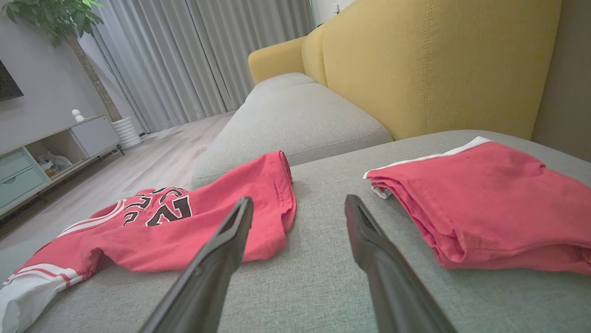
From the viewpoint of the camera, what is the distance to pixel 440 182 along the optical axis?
8.03 inches

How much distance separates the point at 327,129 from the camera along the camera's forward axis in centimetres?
59.5

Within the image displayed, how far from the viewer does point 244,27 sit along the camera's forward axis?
298.1 cm

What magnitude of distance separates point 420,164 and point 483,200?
0.074m

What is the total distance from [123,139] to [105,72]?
105.2cm

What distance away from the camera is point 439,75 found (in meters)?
0.449

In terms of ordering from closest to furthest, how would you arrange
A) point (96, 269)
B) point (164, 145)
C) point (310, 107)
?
point (96, 269), point (310, 107), point (164, 145)

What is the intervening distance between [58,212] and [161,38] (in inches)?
100.59

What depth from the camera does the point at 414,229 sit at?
0.223 m

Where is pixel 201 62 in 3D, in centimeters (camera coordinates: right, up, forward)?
(-130.3, 169.1, 312.8)

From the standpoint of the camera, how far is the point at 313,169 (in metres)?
0.376

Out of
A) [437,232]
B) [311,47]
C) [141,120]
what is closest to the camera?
[437,232]

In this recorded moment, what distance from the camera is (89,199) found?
163.2 cm

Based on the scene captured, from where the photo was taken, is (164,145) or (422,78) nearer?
(422,78)

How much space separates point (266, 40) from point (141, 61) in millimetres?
1737

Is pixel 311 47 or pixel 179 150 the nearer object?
pixel 311 47

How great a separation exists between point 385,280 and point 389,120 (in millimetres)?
617

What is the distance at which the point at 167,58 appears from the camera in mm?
3074

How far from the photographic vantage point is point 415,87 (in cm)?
48.9

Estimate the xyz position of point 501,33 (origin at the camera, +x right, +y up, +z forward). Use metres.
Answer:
(0.387, 0.285, 0.406)

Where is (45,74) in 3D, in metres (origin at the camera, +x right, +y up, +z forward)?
(-2.545, 1.122, 2.168)

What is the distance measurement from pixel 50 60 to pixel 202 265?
11.839 ft

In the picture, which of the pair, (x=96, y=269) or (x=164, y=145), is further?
(x=164, y=145)
